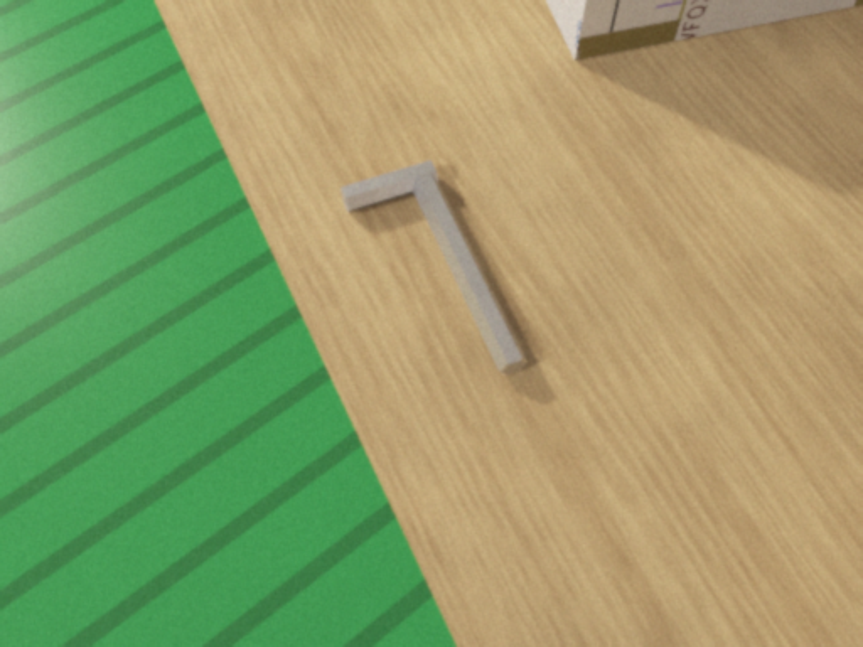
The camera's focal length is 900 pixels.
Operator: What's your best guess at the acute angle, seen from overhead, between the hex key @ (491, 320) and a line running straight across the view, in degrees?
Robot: 69
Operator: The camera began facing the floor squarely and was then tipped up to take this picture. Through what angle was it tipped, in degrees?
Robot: 30
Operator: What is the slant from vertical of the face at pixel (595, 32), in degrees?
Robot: 0
